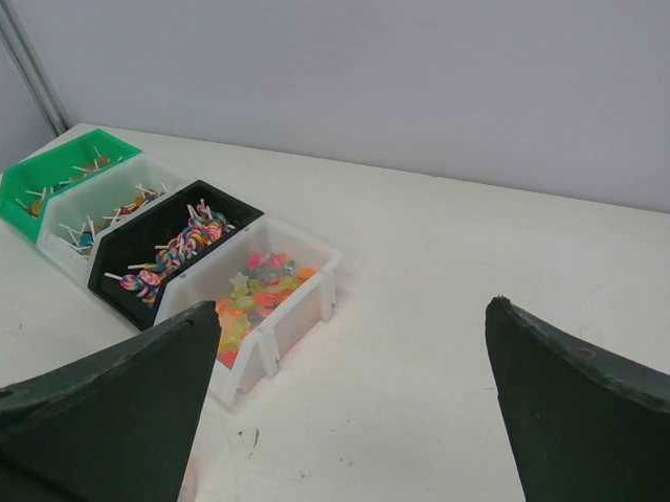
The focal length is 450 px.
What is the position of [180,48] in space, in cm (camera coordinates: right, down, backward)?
(-24.2, -31.9, -72.1)

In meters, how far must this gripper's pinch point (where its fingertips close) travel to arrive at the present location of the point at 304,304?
0.312

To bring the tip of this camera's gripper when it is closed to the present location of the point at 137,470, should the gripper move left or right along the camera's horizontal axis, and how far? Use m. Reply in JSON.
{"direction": "left", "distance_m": 0.046}

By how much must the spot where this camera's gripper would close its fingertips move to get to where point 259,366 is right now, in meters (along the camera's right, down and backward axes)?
(-0.078, 0.092, -0.289)

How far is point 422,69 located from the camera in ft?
1.989

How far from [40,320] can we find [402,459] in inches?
17.34

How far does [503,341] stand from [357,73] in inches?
23.13

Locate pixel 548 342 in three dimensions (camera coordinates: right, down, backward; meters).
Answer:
(0.048, 0.021, -0.100)

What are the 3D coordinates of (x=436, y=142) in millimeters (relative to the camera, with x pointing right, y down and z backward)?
(151, -162, -671)

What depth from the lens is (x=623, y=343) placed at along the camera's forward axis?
47.4 cm

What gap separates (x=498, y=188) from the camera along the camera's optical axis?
2.231 ft

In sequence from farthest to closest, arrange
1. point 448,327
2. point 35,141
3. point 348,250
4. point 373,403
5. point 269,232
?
point 35,141 → point 348,250 → point 269,232 → point 448,327 → point 373,403

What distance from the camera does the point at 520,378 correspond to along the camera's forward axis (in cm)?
11.4

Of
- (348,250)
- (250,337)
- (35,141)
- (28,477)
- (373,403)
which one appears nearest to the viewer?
(28,477)

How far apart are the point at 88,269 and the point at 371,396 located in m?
0.352

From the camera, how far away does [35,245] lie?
0.595 metres

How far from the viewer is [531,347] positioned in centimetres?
10.8

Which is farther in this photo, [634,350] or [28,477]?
[634,350]

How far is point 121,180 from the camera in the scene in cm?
63.6

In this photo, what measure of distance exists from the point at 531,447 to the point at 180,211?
54.2 centimetres

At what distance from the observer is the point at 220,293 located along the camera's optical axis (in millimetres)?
514

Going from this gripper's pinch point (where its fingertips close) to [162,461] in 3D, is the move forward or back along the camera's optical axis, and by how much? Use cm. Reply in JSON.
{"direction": "back", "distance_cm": 4.2}

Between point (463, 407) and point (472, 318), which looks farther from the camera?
point (472, 318)

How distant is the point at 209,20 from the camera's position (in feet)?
2.208

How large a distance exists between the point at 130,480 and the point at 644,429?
9.4 centimetres

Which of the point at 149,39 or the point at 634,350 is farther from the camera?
the point at 149,39

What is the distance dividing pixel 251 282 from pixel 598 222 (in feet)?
1.575
